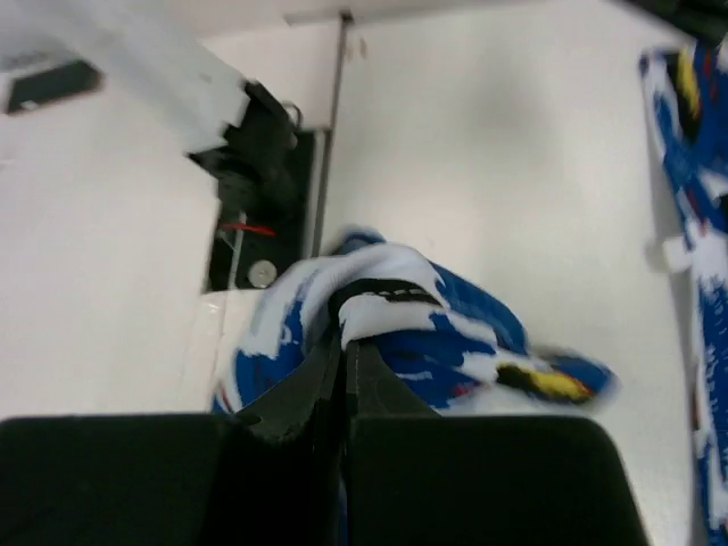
the spot at x=35, y=170 further from lens than the spot at x=220, y=355
Answer in JSON. Answer: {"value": true}
how far between the spot at x=65, y=100 and the spot at x=172, y=200
(Unit: centimetres) Answer in JSON. Answer: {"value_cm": 30.1}
Can you measure the spot at x=313, y=51 to the spot at x=220, y=355? (Unit: centimetres) Answer in JSON. Answer: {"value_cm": 39.4}
Is it the case that the spot at x=617, y=288 lies farther from the camera than the spot at x=313, y=51? Answer in JSON. Answer: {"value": false}
The spot at x=65, y=100 closer than the spot at x=647, y=451? Answer in JSON. Answer: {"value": false}
depth of the spot at x=172, y=200
(Unit: centimetres) Answer in JSON. Answer: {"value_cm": 52.9}
